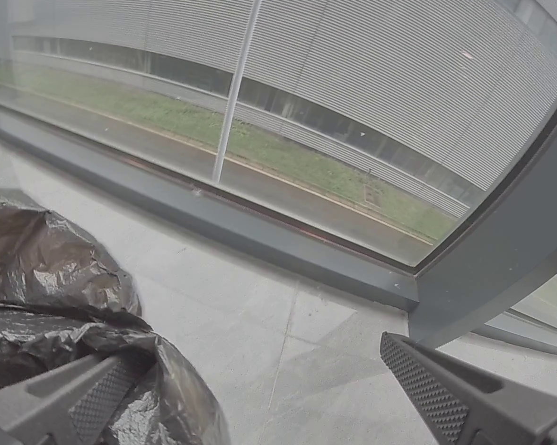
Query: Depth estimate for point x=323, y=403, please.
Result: 32.3 cm.
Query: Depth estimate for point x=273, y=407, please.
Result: 30.0 cm.
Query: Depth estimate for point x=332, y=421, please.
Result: 30.8 cm.
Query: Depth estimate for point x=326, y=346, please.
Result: 38.7 cm.
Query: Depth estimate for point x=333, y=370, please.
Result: 36.2 cm.
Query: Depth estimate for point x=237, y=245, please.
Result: 44.7 cm.
